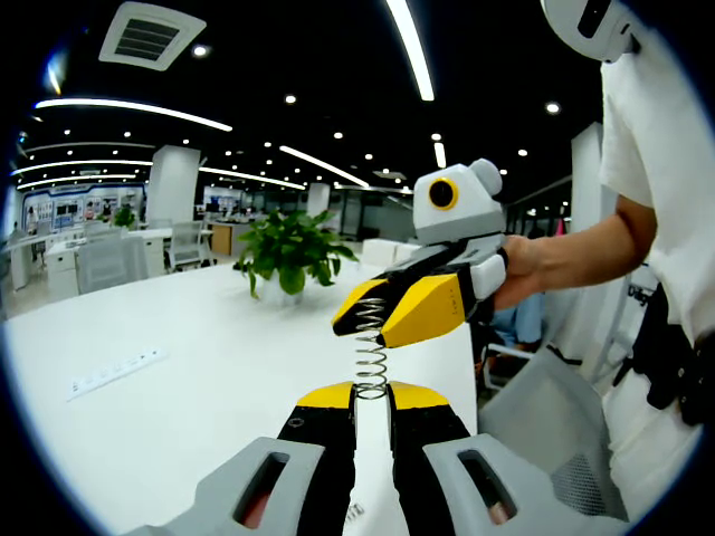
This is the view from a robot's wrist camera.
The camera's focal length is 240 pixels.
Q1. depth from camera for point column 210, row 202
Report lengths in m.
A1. 4.966

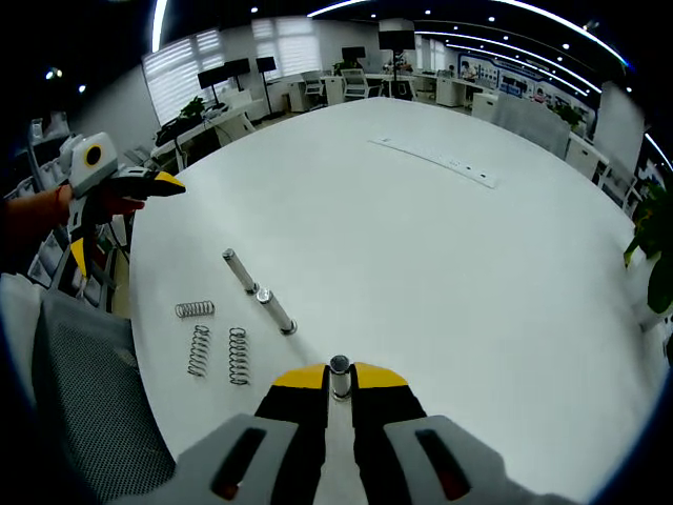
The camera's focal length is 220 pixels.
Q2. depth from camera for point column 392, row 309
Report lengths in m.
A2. 0.194

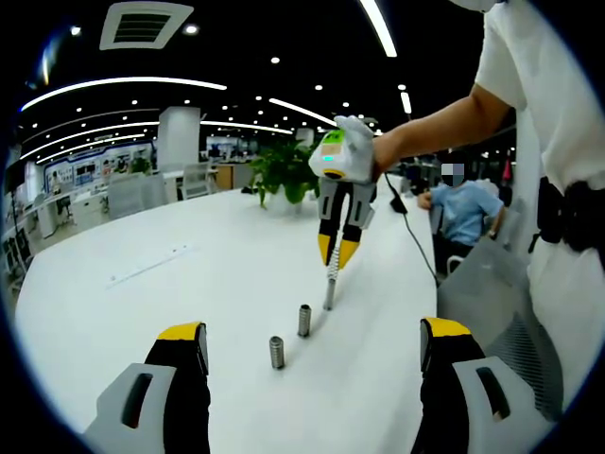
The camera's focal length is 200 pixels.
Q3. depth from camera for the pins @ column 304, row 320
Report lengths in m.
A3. 0.245

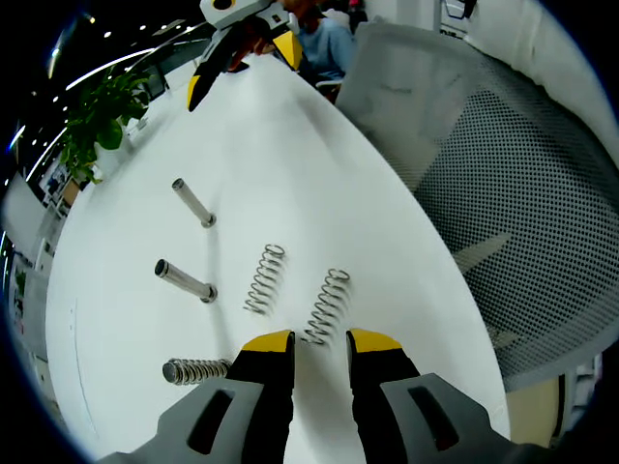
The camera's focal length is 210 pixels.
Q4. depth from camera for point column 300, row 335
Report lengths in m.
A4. 0.126

